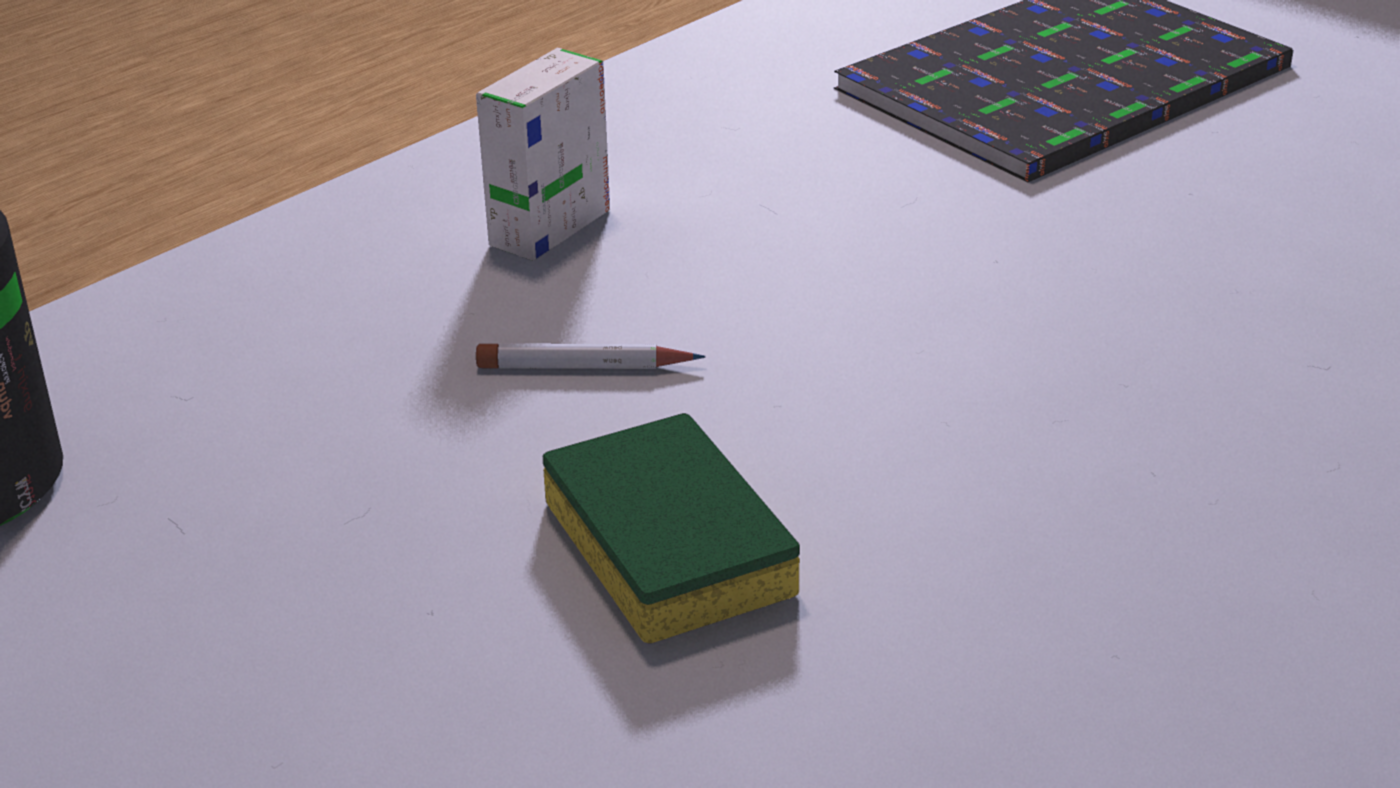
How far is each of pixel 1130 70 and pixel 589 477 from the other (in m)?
0.515

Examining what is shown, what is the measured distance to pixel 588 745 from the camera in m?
0.728

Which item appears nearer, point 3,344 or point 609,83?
point 3,344

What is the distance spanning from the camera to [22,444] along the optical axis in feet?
2.723

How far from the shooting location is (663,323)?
97.0 centimetres

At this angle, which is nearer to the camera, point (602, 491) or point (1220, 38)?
point (602, 491)

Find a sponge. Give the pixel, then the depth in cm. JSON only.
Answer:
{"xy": [670, 527], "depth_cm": 79.2}

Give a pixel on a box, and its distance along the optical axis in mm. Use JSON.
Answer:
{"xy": [544, 152], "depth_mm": 999}

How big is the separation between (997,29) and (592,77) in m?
0.326

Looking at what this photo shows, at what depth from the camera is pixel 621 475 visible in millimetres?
821

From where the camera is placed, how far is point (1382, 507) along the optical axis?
2.753 ft

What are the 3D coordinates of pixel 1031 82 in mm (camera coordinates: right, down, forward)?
(194, -182, 1163)

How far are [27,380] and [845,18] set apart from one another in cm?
62.8

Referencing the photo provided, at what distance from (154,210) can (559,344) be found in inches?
84.67

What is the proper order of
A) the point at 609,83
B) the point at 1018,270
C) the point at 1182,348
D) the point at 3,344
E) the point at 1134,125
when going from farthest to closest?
1. the point at 609,83
2. the point at 1134,125
3. the point at 1018,270
4. the point at 1182,348
5. the point at 3,344

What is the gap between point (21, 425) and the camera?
827mm

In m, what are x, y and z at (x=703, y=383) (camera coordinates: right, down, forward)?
(0.002, -0.005, 0.925)

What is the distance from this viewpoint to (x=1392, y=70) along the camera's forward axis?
3.926 ft

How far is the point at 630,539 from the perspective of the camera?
30.94 inches
